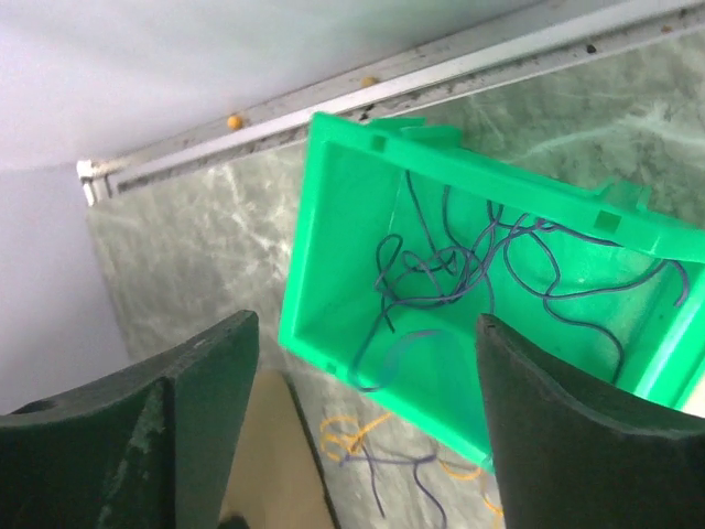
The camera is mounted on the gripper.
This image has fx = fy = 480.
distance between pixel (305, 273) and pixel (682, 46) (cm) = 18.8
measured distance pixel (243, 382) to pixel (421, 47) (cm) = 21.5
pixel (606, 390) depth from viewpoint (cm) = 8.2
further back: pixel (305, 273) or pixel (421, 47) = pixel (421, 47)
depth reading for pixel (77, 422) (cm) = 6.6
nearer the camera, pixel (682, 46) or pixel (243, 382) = pixel (243, 382)
